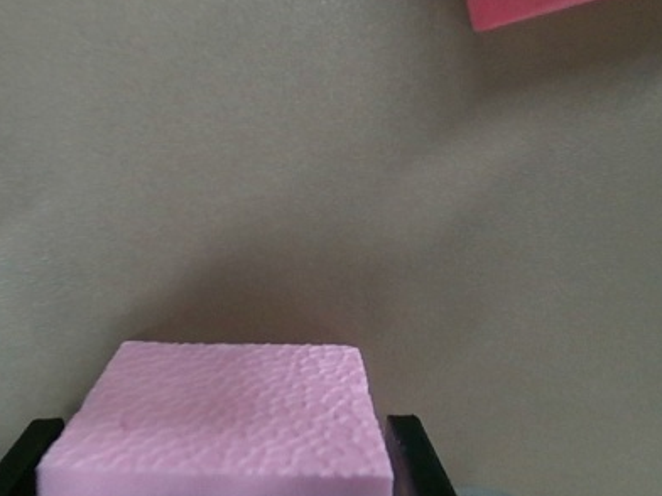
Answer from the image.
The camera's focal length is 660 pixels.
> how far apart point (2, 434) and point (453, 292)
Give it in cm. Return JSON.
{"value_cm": 12.2}
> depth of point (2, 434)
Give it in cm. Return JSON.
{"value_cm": 16.7}
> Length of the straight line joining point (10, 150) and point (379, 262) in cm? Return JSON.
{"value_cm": 9.4}
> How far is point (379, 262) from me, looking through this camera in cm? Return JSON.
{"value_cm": 16.2}
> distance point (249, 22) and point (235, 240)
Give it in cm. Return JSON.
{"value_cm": 5.2}
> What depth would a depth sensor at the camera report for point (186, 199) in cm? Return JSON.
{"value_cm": 15.6}
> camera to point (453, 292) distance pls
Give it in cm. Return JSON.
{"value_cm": 16.5}
